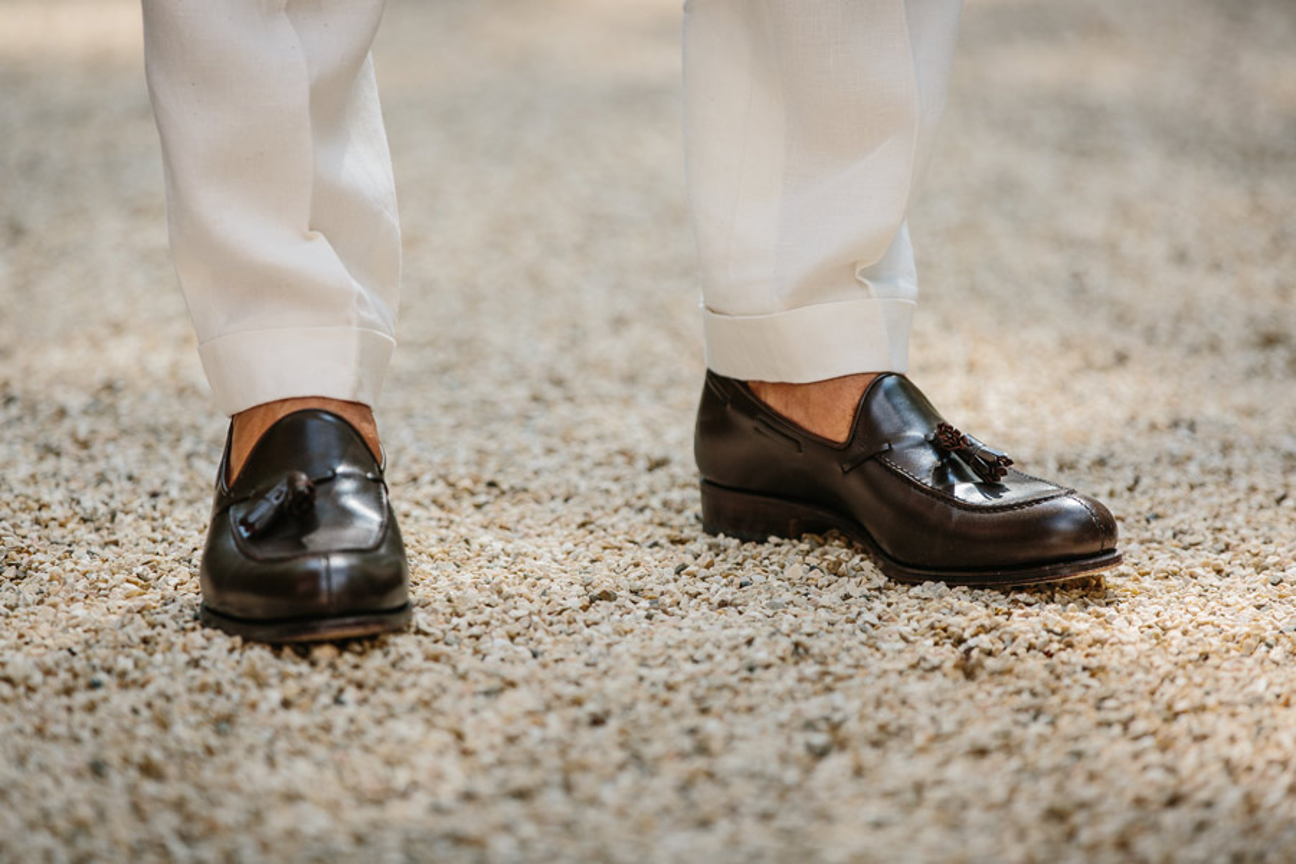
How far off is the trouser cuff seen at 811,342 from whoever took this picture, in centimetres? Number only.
104.4
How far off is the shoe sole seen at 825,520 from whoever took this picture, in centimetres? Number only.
108.8
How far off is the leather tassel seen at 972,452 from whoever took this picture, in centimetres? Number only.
102.3
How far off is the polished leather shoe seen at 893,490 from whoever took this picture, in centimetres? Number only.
102.6
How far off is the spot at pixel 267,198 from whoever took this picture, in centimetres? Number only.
95.9
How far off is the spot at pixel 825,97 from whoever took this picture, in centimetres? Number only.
100.9
